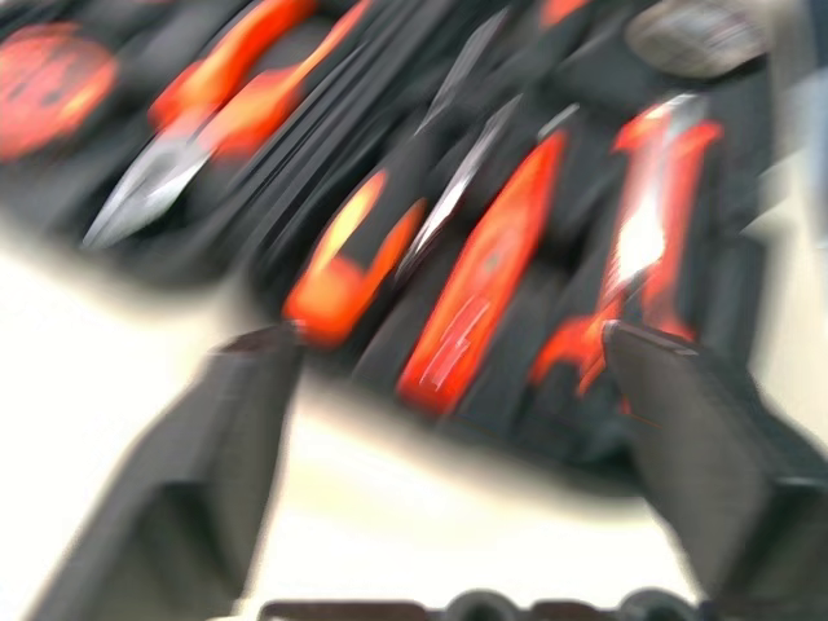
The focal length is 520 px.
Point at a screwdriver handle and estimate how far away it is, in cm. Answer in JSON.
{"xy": [208, 83], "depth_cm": 18.6}
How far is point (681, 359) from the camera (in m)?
0.08
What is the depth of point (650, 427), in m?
0.09
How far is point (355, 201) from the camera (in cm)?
16.3
